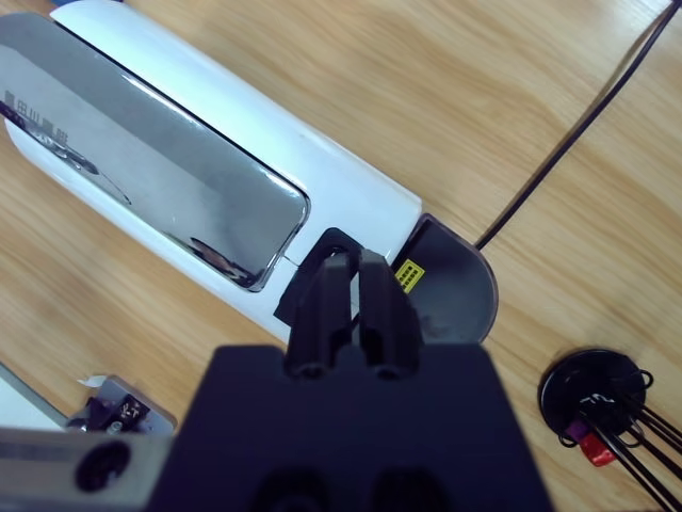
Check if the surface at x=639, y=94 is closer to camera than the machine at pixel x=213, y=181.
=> No.
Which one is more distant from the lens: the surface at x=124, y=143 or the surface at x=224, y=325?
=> The surface at x=224, y=325.
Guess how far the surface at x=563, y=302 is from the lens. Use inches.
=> 13.0 in.
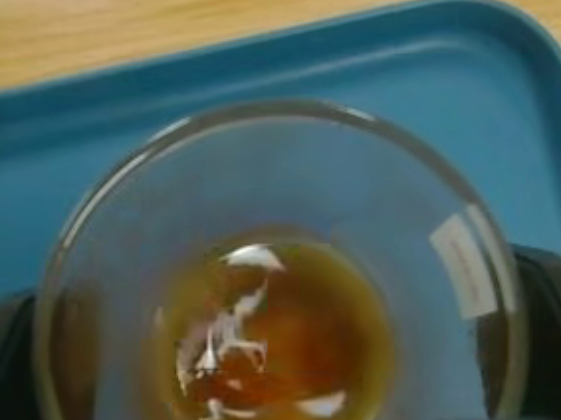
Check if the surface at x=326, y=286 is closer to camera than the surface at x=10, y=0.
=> Yes.
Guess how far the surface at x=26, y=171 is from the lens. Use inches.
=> 7.2 in.
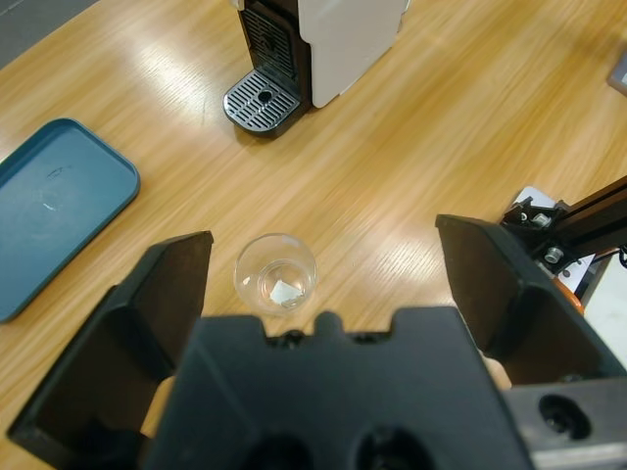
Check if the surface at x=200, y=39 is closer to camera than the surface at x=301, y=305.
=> No.
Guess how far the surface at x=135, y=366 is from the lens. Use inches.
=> 3.1 in.
